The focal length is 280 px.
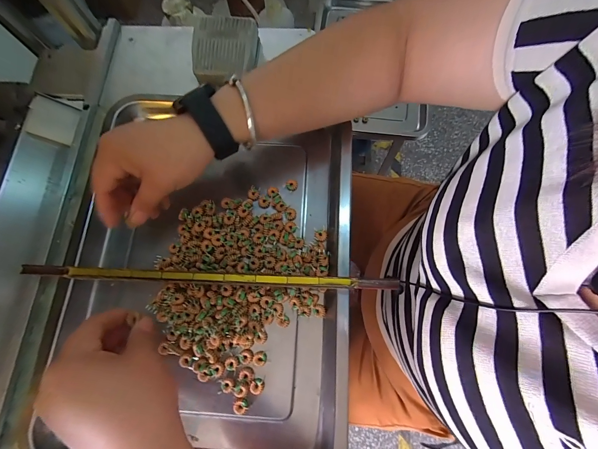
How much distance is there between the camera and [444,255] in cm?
20.6

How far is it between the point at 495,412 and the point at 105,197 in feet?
1.05

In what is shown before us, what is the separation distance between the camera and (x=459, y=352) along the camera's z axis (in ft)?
0.59

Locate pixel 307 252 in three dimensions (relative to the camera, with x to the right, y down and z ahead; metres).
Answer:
(0.009, 0.030, 0.302)

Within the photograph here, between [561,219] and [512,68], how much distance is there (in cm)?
10.9

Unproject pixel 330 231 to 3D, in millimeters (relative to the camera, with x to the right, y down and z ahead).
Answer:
(34, 8, 309)

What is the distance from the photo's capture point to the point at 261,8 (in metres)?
0.62

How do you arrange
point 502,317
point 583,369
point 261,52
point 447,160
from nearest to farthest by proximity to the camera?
1. point 583,369
2. point 502,317
3. point 261,52
4. point 447,160

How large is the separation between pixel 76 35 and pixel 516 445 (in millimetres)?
615

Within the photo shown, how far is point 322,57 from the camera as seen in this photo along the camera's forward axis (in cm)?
26.2

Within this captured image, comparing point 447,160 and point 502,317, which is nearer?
point 502,317

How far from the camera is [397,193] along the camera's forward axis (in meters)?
0.51

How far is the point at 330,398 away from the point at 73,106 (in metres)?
0.49

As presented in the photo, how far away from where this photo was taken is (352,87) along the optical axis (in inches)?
10.91

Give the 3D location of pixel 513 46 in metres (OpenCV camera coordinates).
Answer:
(0.141, -0.117, 0.186)

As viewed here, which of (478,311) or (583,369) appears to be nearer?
(583,369)

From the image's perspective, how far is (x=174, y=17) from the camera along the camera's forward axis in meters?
0.49

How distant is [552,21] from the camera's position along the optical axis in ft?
0.54

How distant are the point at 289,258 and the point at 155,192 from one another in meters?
0.14

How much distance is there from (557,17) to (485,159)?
3.40 inches

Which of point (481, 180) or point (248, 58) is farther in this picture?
point (248, 58)

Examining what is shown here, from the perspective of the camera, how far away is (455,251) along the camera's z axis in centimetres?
20.1

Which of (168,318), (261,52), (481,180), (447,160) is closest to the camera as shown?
(481,180)
